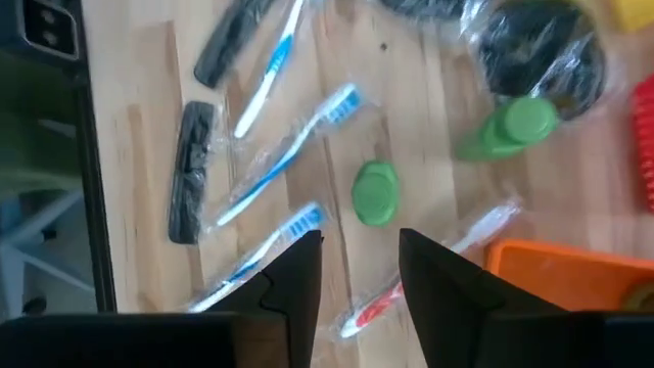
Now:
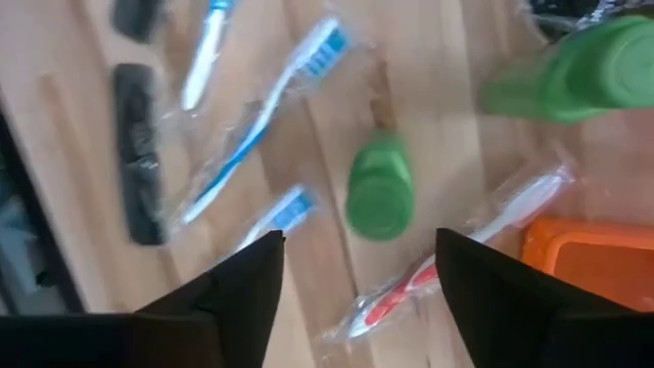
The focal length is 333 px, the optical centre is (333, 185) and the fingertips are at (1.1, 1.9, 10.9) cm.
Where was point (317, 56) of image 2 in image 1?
[339, 108]
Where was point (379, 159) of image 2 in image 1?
[378, 169]
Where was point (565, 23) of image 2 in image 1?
[509, 99]
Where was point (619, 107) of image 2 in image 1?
[520, 142]
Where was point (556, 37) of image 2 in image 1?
[498, 106]
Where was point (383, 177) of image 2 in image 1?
[378, 175]
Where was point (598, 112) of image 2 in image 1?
[517, 149]
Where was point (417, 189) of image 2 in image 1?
[406, 216]
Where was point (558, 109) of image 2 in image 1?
[492, 148]
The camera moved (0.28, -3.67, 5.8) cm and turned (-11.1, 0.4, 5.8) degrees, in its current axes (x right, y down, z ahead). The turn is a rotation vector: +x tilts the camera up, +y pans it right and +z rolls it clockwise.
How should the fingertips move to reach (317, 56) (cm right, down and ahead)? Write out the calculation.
Match in image 1: (339, 108)
Lens distortion: small
With the camera's turn undone = (339, 108) rotated by (11.1, -0.4, -5.8) degrees = (325, 36)
Shift in y = 36 - 56 = -20 px
Pixels from centre = 36 - 185 = -149 px
Depth = (focal length * move down - pixels from centre * move ahead) / shift = (333 * (-3.67) - (-149) * 5.8) / (-20) = (-1222.11 - (-864.2)) / (-20) = -357.91 / (-20) = 17.9 cm
Right of the camera = (x - centre x) * depth / focal length = (317 - 333) * 17.9 / 333 = -0.9 cm
Down from the camera = (y - centre y) * depth / focal length = (56 - 185) * 17.9 / 333 = -6.9 cm
From the fingertips = (right, down, depth) - fingertips = (-0.9, -6.9, 17.9) - (1.1, 1.9, 10.9) = (-2.0, -8.8, 7.0) cm
Between the fingers? no
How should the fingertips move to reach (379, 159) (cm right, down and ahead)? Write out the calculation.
Match in image 1: (378, 169)
Lens distortion: small
With the camera's turn undone = (378, 169) rotated by (11.1, -0.4, -5.8) degrees = (372, 98)
Shift in y = 98 - 159 = -61 px
Pixels from centre = 98 - 185 = -87 px
Depth = (focal length * move down - pixels from centre * move ahead) / shift = (333 * (-3.67) - (-87) * 5.8) / (-61) = (-1222.11 - (-504.6)) / (-61) = -717.51 / (-61) = 11.8 cm
Right of the camera = (x - centre x) * depth / focal length = (379 - 333) * 11.8 / 333 = 1.6 cm
Down from the camera = (y - centre y) * depth / focal length = (159 - 185) * 11.8 / 333 = -0.9 cm
From the fingertips = (right, down, depth) - fingertips = (1.6, -0.9, 11.8) - (1.1, 1.9, 10.9) = (0.5, -2.8, 0.9) cm
Between the fingers? no
